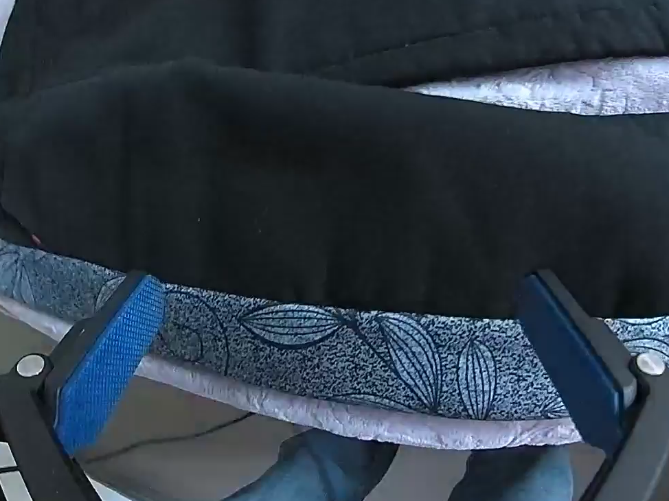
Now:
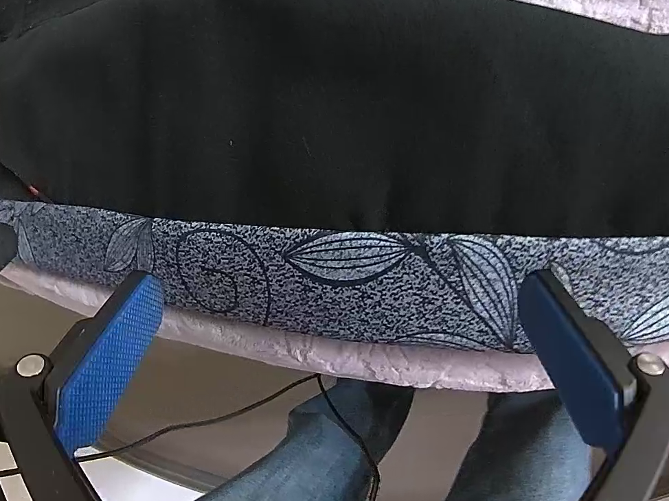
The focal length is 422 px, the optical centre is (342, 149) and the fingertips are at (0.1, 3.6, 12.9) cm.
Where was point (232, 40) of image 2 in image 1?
[198, 130]
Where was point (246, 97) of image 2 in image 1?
[209, 180]
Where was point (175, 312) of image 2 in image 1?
[154, 358]
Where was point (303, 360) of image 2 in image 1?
[261, 408]
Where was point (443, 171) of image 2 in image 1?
[375, 256]
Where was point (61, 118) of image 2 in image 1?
[60, 180]
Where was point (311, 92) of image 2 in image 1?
[264, 181]
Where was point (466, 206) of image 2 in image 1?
[397, 286]
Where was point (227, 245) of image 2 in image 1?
[194, 306]
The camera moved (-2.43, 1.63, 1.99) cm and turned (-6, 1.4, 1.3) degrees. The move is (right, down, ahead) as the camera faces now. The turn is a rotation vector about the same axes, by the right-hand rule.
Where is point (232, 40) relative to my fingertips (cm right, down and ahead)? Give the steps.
Match in image 1: (198, 130)
Lens distortion: too large to triangulate
Depth by eye ≈ 15.3 cm
Right of the camera ≈ -4.2 cm
Down from the camera ≈ -4.1 cm
From the fingertips = (right, down, depth) − fingertips = (-4.2, -4.1, 15.3) − (0.1, 3.6, 12.9) = (-4.3, -7.7, 2.4) cm
If I closed now, would that point be between the fingertips? no
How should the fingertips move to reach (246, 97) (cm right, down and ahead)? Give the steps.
Match in image 1: (209, 180)
Lens distortion: small
Corrected for the turn = (209, 180) rotated by (6, -1.4, -1.3) degrees = (198, 139)
Disparity in x = 198 − 246 = -48 px
Pixels from centre = 198 − 342 = -144 px
Depth = (focal length × move right − pixels from centre × move ahead) / disparity = (422 × (-2.43) − (-144) × 1.99) / (-48) = (-1025.46 − (-286.56)) / (-48) = -738.9 / (-48) = 15.4 cm
Right of the camera = (x − centre x) × depth / focal length = (246 − 342) × 15.4 / 422 = -3.5 cm
Down from the camera = (y − centre y) × depth / focal length = (97 − 149) × 15.4 / 422 = -1.9 cm
From the fingertips = (right, down, depth) − fingertips = (-3.5, -1.9, 15.4) − (0.1, 3.6, 12.9) = (-3.6, -5.5, 2.5) cm
If I closed now, would that point be between the fingertips? no
